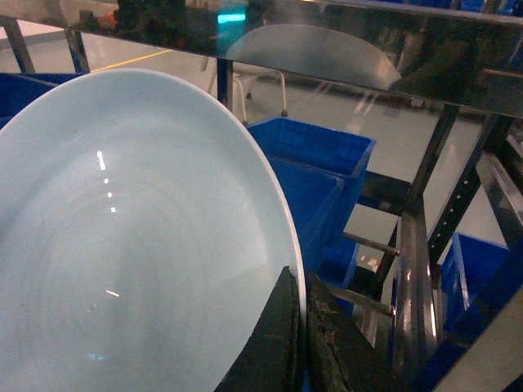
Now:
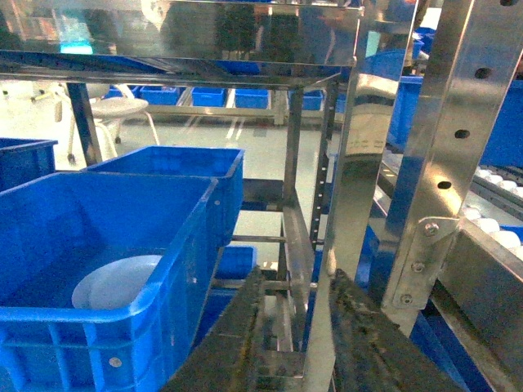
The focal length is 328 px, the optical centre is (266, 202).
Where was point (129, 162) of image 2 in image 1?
[258, 130]
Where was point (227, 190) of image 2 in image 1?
[349, 190]
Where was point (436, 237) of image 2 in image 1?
out of view
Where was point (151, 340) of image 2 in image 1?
hidden
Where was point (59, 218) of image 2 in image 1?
hidden
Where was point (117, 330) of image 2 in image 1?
hidden
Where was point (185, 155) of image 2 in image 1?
[311, 133]
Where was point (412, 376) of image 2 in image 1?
on the gripper
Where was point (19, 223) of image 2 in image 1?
hidden
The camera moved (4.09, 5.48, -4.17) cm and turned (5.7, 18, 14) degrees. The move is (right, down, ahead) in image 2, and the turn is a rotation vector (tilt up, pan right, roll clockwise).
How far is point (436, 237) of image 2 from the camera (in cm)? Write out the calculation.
Match in image 1: out of view, so can't triangulate
Depth ~ 32.3 cm
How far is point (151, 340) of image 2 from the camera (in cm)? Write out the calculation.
Match in image 1: hidden, so can't triangulate
Depth ~ 29.4 cm
